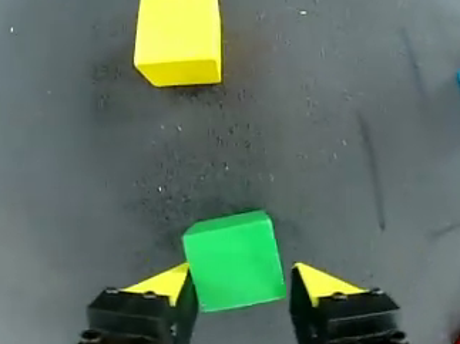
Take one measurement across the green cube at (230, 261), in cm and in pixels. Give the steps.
True size: about 3.0 cm
Opposite edges: (191, 270), (278, 252)
Size in pixels = sqrt((278 - 191)^2 + (270 - 252)^2) = 89 px
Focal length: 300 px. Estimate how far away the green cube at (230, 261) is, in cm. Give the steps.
Depth = focal length * true size / size in pixels = 300 * 3.0 / 89 = 10.1 cm
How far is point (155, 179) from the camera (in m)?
0.126
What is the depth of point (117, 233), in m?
0.125
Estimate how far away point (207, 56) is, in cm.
10.0
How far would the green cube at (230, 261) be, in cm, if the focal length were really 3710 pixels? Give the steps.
Depth = focal length * true size / size in pixels = 3710 * 3.0 / 89 = 125.1 cm
